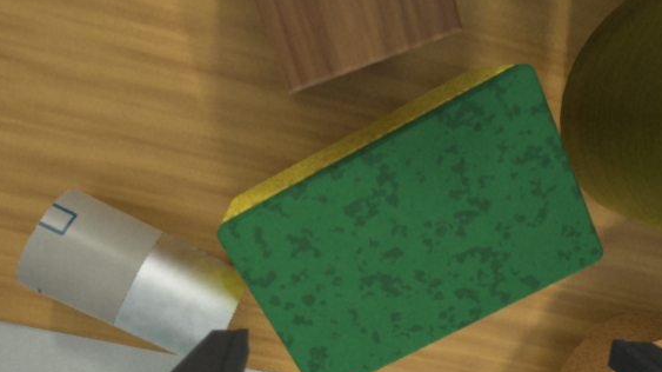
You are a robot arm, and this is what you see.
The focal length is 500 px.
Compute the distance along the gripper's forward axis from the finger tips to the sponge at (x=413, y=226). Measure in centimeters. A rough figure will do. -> 4
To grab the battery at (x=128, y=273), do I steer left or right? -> left
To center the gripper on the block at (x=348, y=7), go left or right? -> left
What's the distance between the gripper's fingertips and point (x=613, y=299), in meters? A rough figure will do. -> 0.12
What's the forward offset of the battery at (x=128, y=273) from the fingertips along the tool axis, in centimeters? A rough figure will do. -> 4
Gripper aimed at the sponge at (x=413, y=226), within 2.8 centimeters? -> Yes.
